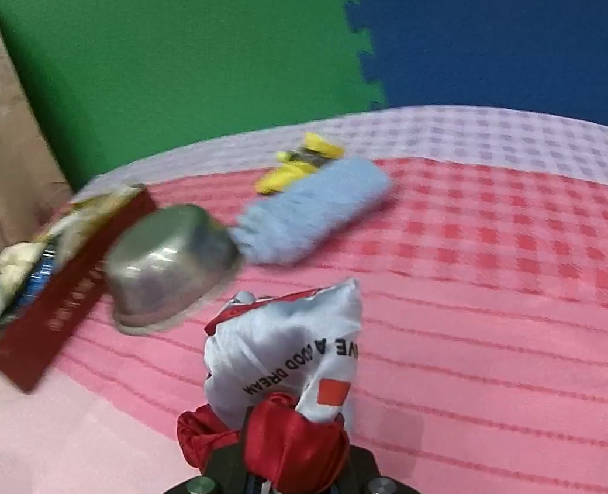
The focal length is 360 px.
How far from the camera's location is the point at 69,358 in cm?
23.1

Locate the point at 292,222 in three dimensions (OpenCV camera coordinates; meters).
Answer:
(-0.007, -0.016, 0.231)

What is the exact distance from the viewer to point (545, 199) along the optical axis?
0.741 feet

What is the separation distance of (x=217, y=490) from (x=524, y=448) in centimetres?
11.2

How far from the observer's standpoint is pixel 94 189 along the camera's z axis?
65.3 cm

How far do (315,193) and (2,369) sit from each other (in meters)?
0.276

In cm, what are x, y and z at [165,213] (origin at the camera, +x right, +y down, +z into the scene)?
(-11.0, -3.0, 27.2)

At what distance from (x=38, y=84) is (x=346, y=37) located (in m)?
0.743

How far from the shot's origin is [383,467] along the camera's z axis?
11.5cm

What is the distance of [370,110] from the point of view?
46.4 cm

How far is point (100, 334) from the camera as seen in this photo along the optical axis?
24.5 cm

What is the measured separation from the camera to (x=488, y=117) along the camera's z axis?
0.352 meters

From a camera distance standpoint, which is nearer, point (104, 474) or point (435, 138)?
point (104, 474)

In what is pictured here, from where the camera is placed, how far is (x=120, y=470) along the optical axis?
14.0 cm

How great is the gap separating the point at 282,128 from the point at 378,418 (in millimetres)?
444

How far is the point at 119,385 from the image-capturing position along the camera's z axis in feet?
0.629

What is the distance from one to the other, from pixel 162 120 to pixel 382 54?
407 millimetres

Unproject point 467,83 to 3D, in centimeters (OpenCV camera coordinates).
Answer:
(19.8, -21.1, 37.7)

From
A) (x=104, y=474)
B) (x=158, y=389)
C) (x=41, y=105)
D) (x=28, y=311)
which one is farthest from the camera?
(x=41, y=105)

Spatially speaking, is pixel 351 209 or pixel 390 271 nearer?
pixel 390 271

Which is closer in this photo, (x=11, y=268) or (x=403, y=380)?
(x=403, y=380)

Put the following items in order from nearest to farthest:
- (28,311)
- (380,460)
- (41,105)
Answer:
(380,460)
(28,311)
(41,105)

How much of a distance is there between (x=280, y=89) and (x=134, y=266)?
37.1cm
